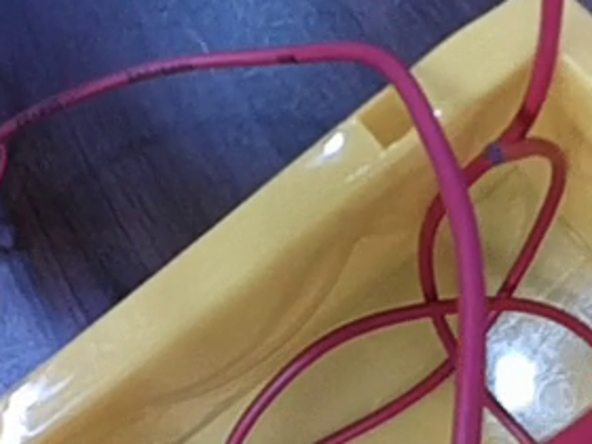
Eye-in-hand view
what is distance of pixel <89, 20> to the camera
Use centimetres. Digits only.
21.2
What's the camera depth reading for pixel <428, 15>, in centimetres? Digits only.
18.7
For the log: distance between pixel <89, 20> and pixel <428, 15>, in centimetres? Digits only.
10.4
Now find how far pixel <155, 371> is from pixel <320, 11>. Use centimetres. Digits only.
12.0
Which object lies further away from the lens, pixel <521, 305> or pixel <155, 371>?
pixel <521, 305>
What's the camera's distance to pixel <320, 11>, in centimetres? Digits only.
19.4
